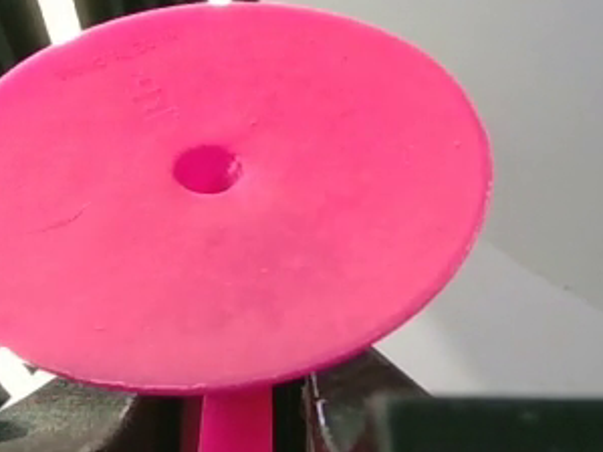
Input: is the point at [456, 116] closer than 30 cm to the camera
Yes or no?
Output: Yes.
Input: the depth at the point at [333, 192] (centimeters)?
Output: Close to 9.9 cm.
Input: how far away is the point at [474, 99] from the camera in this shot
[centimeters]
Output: It's 80.7 cm away.
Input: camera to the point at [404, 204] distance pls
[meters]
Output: About 0.097 m.
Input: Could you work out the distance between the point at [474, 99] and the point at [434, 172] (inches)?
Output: That's roughly 28.9 in.
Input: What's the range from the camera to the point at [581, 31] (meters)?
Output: 0.674 m.
